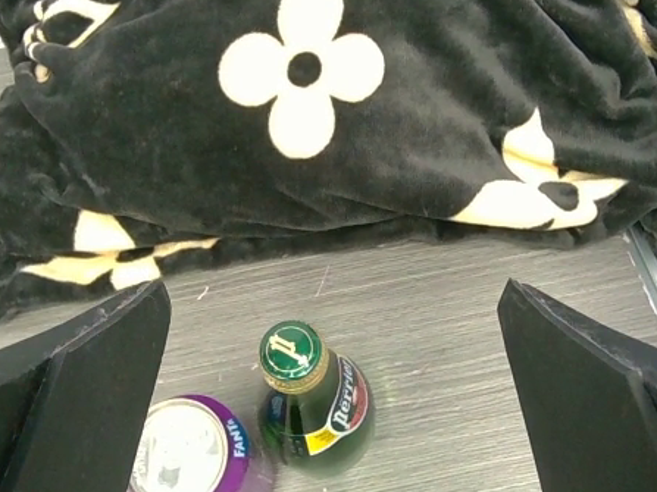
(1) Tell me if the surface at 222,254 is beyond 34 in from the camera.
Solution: no
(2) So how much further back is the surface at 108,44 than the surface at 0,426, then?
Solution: 11.8 in
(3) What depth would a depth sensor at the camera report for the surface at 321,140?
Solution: 14.4 in
